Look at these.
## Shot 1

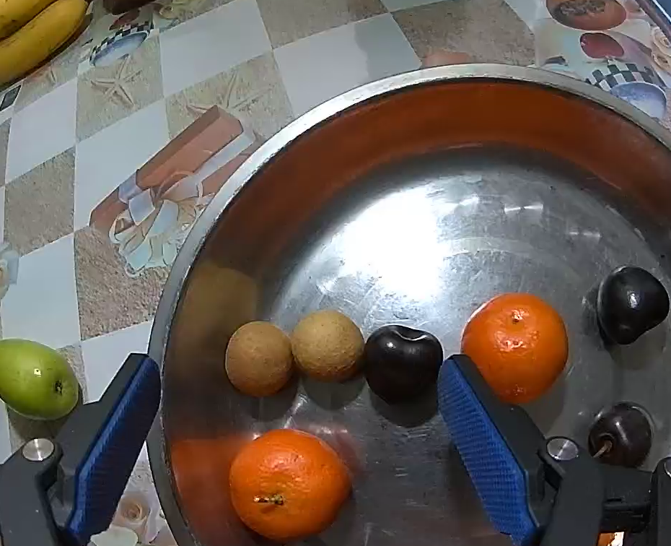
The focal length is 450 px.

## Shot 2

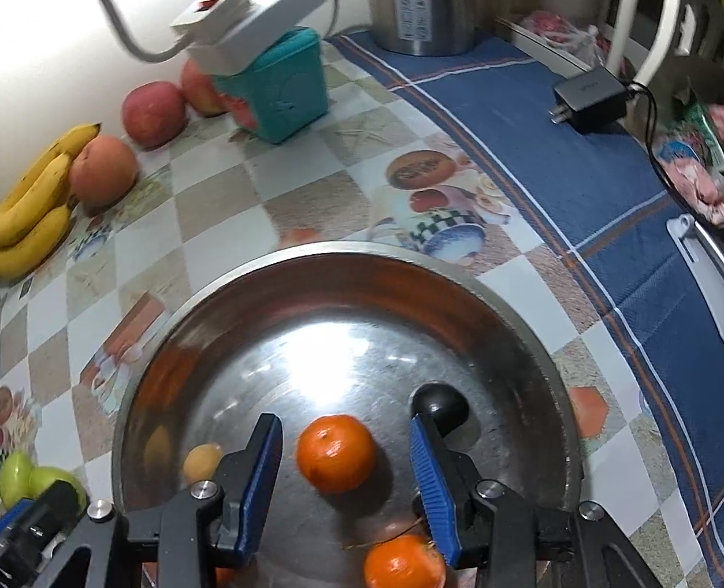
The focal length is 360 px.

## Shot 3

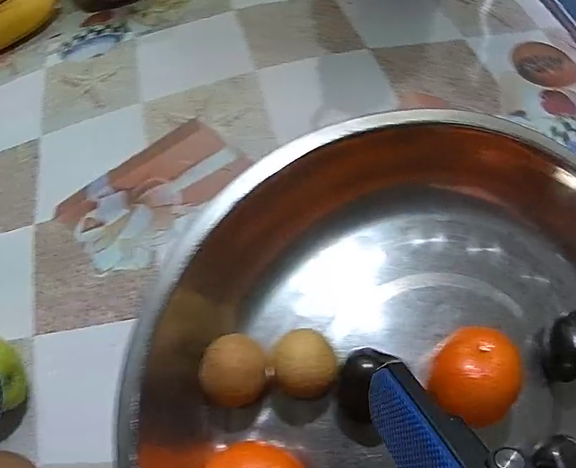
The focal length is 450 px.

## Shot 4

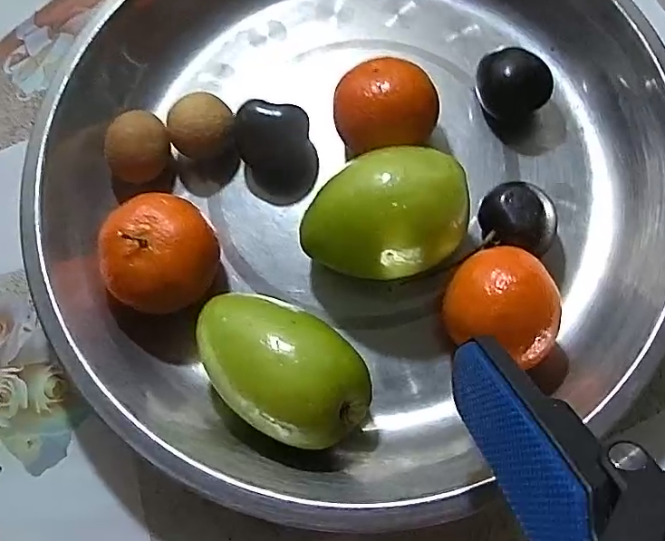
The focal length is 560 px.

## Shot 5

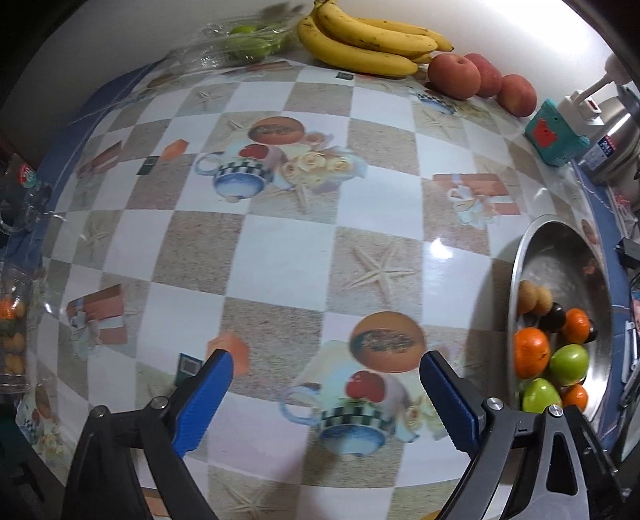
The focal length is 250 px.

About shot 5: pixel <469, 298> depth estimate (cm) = 16.3
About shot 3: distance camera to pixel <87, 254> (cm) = 19.8
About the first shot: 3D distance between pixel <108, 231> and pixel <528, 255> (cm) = 19.7
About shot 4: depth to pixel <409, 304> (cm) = 18.3
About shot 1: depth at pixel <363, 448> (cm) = 15.6
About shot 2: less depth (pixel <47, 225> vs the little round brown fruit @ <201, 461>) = little round brown fruit @ <201, 461>
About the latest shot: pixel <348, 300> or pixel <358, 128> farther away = pixel <358, 128>
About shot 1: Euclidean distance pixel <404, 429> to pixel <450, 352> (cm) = 3.3
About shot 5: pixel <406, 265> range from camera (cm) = 16.7
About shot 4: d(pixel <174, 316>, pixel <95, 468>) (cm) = 6.3
